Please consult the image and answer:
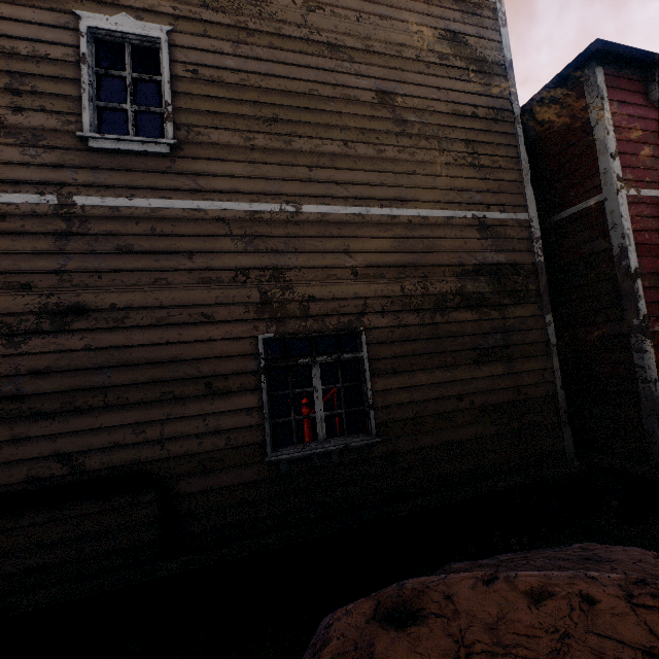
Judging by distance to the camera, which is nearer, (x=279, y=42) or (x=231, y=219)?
(x=231, y=219)

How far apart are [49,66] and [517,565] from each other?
23.7 ft

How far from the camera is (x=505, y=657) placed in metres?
1.36

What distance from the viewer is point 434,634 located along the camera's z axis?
4.98ft

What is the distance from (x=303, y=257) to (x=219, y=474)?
2.83 metres

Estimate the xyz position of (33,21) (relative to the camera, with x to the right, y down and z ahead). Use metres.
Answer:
(-3.39, -3.53, 3.78)

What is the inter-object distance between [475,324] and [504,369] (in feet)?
2.70

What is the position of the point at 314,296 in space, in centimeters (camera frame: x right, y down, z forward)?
(-20, -44, 434)

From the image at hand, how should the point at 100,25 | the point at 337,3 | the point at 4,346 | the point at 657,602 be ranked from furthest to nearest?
the point at 337,3
the point at 100,25
the point at 4,346
the point at 657,602

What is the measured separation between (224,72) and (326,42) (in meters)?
1.63

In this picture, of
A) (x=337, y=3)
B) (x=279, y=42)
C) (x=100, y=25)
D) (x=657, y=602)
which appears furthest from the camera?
(x=337, y=3)

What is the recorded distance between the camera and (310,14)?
189 inches

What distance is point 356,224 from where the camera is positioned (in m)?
4.64

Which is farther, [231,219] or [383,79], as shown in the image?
[383,79]

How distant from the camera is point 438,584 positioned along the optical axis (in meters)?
1.87

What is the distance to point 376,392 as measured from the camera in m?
4.45

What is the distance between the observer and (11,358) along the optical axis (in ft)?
11.1

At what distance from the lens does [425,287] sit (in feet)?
15.8

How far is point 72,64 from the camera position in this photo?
3857 millimetres

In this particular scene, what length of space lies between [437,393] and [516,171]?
4.05 meters

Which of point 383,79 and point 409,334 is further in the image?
point 383,79

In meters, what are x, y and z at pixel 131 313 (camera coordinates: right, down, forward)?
(-2.25, -0.18, 3.74)

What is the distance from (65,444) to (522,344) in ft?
20.2
